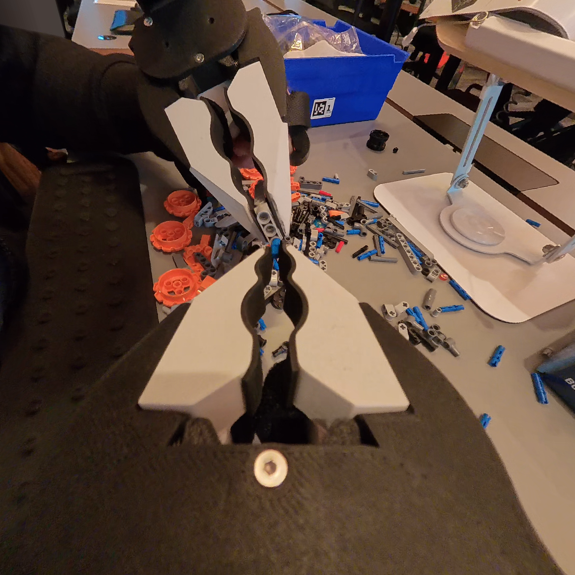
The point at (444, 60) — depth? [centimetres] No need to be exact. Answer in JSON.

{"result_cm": 228}

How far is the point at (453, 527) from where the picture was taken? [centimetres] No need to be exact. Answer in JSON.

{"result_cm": 5}

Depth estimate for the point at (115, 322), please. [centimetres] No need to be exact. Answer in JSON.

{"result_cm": 20}

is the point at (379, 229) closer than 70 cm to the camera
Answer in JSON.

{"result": true}

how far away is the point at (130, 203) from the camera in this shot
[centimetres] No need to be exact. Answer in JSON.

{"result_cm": 28}

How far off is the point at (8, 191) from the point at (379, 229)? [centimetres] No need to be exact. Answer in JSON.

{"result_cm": 38}

